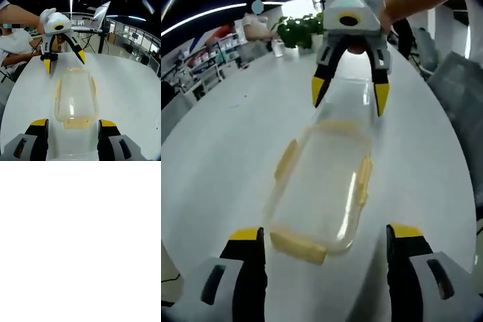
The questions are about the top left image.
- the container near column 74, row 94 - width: 117 millimeters
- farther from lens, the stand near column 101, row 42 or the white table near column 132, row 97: The stand
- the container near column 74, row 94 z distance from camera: 201 millimeters
